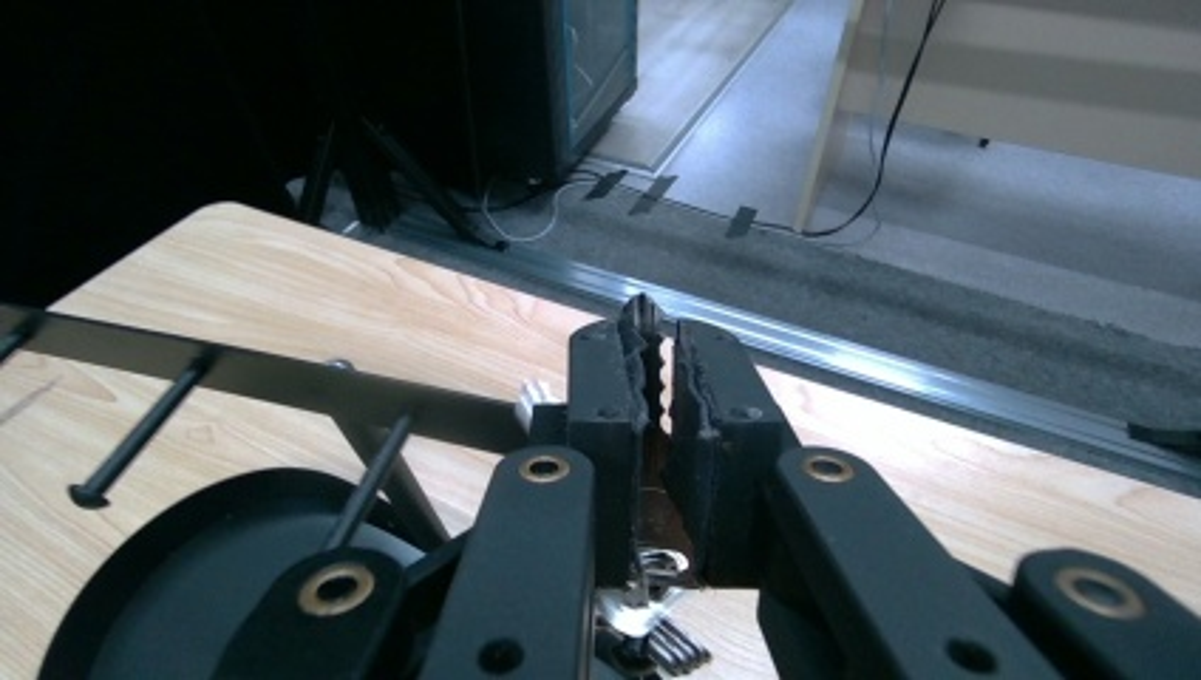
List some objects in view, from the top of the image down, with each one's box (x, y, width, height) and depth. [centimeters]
- black computer case: [337, 0, 300, 196]; 152.6 cm
- black round pan: [40, 468, 379, 212]; 30.7 cm

